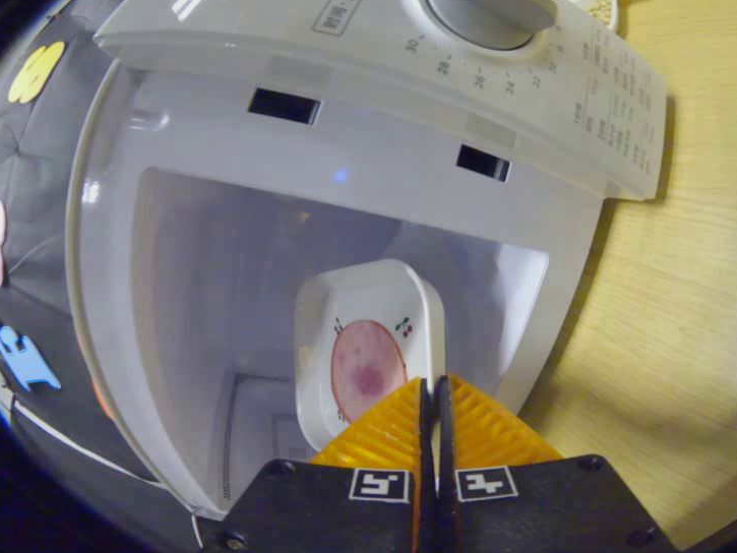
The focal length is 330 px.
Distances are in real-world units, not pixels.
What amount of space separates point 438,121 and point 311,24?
0.191 feet

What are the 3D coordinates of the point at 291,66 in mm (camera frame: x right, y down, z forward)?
(-26, -68, 75)

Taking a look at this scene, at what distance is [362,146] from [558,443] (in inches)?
8.64

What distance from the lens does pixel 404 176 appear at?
4.45 inches

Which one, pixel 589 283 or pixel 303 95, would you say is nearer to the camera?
pixel 303 95

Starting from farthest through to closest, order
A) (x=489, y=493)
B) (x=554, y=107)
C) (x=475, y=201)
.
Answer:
(x=475, y=201), (x=554, y=107), (x=489, y=493)

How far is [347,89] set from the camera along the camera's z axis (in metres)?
0.09

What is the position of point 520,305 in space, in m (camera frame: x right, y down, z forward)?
(0.080, 0.019, 0.158)

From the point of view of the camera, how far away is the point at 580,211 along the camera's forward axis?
136mm

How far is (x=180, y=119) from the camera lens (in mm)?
85

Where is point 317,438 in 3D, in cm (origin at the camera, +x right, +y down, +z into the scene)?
(-4.3, 13.8, 21.6)

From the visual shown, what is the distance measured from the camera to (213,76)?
0.08m

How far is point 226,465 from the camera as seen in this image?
0.25m

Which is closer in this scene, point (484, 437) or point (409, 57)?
point (409, 57)

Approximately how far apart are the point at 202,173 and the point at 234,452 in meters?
0.31

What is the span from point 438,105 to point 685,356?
0.547 feet

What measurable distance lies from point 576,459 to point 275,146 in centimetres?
14.0

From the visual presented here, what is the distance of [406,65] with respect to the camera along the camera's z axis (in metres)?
0.07

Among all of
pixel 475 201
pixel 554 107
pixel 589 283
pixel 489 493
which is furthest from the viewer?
pixel 589 283

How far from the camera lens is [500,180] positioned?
0.12 metres

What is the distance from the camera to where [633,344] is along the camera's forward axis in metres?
0.13

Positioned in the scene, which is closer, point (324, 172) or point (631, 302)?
point (324, 172)

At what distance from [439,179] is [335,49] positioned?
6.9 cm
